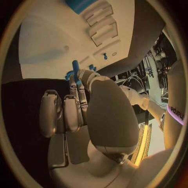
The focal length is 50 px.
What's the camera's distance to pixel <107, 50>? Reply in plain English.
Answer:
Looks like 6.8 inches.
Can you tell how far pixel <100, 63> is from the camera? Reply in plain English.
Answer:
It's 10.5 inches away.
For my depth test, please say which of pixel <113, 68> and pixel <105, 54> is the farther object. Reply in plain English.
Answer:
Pixel <113, 68> is further away.
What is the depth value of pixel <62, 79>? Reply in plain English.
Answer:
Maybe 11.2 inches.
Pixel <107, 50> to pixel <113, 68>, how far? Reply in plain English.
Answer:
I get 9.6 inches.
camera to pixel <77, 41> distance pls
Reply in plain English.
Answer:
It's 4.6 inches away.
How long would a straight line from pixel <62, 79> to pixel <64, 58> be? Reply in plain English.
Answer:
About 6.3 inches, straight-line.
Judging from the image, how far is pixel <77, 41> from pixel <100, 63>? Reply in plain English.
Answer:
Somewhere around 6.8 inches.
